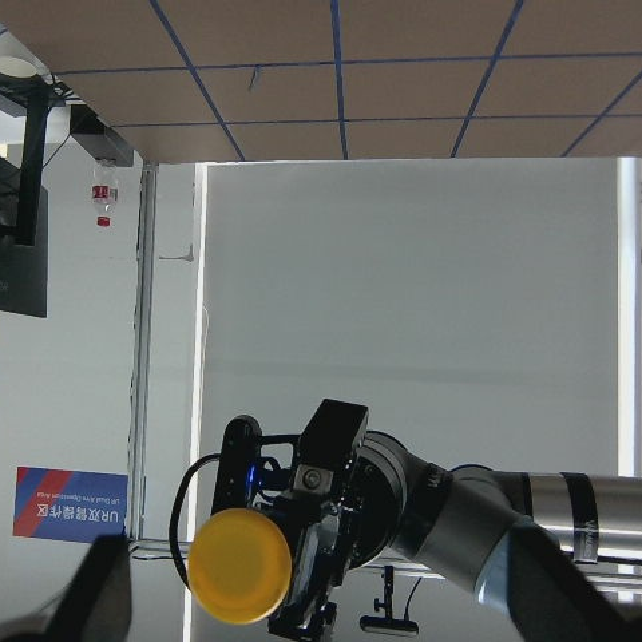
If the gripper were to line up with the round cap @ (241, 565), would it shift left or right?
=> Left.
